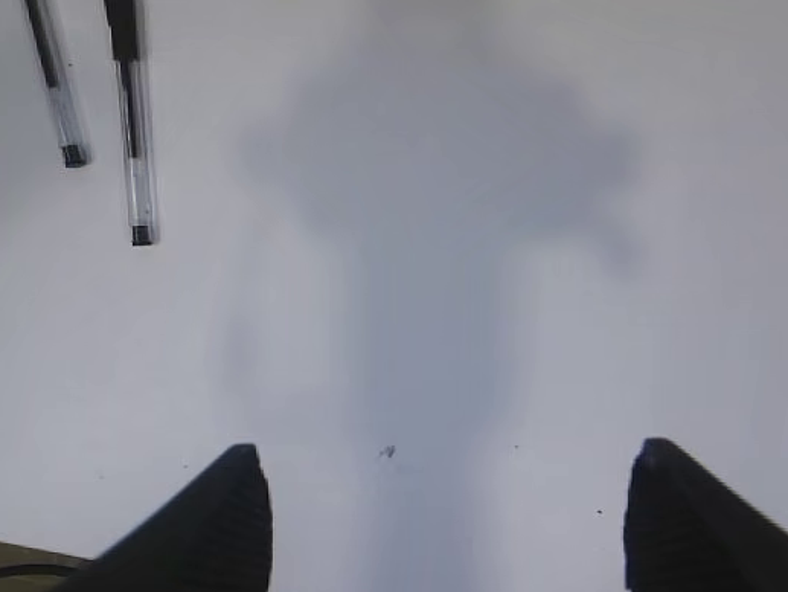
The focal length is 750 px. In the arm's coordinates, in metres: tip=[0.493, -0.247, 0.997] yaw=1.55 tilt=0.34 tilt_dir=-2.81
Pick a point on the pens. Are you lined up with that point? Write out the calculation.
Pens: pixel (49, 61)
Where the gripper would land: (490, 313)
Offset right in the picture ≈ -0.199 m
Offset up in the picture ≈ 0.112 m
Picture right, in the arm's axes = (cos(yaw), sin(yaw)) = (cos(1.55), sin(1.55)) = (0.021, 1.000)
Picture up, in the arm's axes = (-sin(yaw), cos(yaw)) = (-1.000, 0.021)
Move = offset right × picture right + offset up × picture up = -0.199 × (0.021, 1.000) + 0.112 × (-1.000, 0.021) = (-0.116, -0.197) m
Goal = tip + move = (0.493, -0.247) + (-0.116, -0.197) = (0.377, -0.444) m
Distance to move = √((-0.116)² + (-0.197)²) = 0.229 m
Lined up (within 0.02 m)? 0.229 ≥ 0.02, so no
